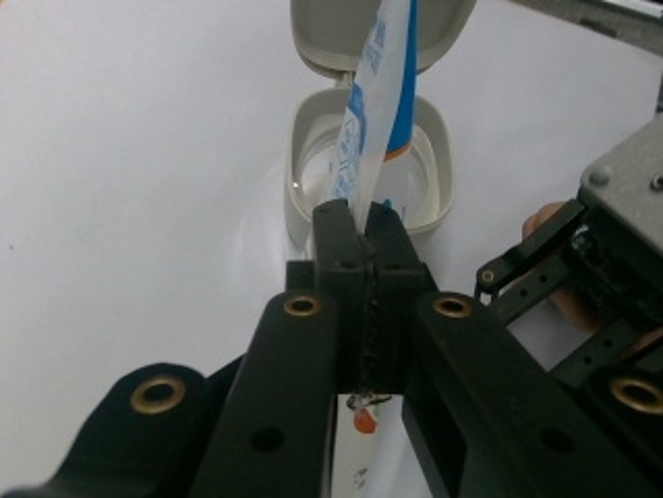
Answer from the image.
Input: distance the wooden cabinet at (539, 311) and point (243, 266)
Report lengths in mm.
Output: This photo doesn't show any wooden cabinet.
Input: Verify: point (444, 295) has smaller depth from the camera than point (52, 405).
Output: yes
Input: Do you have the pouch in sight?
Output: yes
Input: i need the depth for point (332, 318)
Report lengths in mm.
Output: Approximately 76mm.
